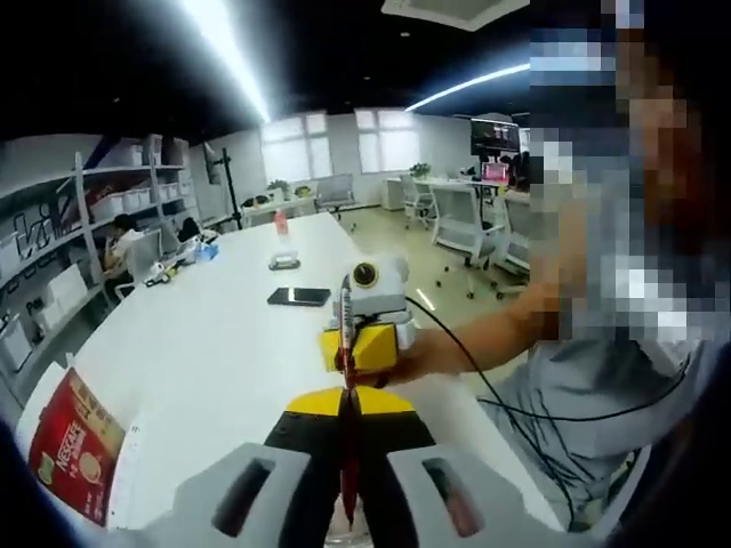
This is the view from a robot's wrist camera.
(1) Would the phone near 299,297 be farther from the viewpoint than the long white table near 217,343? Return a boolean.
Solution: True
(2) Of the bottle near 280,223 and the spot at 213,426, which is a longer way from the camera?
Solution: The bottle near 280,223
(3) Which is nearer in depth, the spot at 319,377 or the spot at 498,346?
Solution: The spot at 498,346
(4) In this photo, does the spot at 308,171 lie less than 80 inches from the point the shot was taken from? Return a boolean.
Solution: False
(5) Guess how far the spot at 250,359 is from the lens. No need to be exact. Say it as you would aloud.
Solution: Seventeen inches
